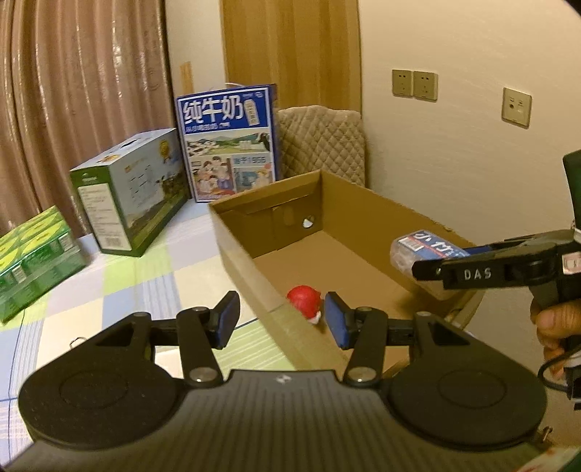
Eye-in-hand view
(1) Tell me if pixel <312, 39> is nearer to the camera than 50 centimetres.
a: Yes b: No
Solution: b
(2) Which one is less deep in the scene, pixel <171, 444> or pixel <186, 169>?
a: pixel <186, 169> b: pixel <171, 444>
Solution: b
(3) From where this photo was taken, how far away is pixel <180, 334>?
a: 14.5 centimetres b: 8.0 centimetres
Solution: b
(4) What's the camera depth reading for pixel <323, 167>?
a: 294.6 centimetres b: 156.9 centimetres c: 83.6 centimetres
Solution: c
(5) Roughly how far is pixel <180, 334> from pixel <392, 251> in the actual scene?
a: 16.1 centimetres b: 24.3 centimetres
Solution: b
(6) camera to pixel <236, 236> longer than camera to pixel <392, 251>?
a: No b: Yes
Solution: b
